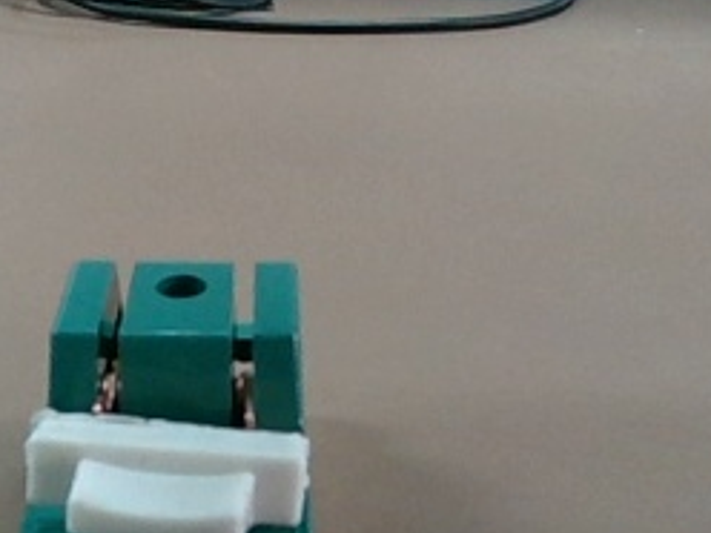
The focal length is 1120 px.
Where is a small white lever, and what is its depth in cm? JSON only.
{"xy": [167, 479], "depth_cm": 15.0}
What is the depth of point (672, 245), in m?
0.33
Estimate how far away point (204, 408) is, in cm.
18.3
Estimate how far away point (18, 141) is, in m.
0.39
